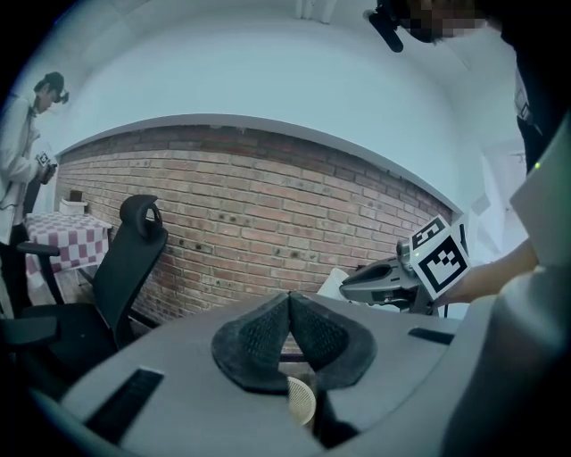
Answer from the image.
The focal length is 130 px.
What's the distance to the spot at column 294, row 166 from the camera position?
Around 644 mm.
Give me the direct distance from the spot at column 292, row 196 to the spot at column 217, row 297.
approx 687 mm
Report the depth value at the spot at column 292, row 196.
That's 656 mm.
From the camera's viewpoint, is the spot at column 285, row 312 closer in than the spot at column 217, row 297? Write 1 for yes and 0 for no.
1
